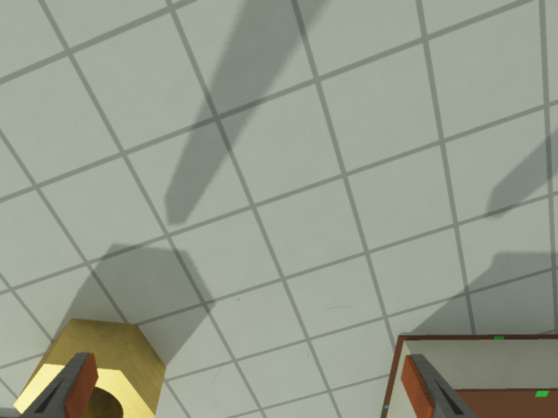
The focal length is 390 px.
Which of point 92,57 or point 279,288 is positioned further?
point 279,288

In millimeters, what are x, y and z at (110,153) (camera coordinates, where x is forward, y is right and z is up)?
(108, -48, 16)

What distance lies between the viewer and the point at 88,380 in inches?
4.05

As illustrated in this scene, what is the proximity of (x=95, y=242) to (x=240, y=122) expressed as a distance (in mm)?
59

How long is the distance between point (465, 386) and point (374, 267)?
46 millimetres

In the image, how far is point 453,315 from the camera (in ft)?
0.47

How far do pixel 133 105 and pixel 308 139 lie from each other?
0.05m

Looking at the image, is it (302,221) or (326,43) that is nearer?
(326,43)

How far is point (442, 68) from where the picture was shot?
0.346ft

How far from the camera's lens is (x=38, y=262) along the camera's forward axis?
0.12m

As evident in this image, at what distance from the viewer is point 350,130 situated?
0.11m

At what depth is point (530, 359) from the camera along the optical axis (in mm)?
140

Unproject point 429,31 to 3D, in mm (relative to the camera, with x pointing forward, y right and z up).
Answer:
(101, 37, 45)

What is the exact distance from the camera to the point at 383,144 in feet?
0.37

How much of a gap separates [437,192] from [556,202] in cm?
3.8

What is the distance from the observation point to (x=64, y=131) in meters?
0.10
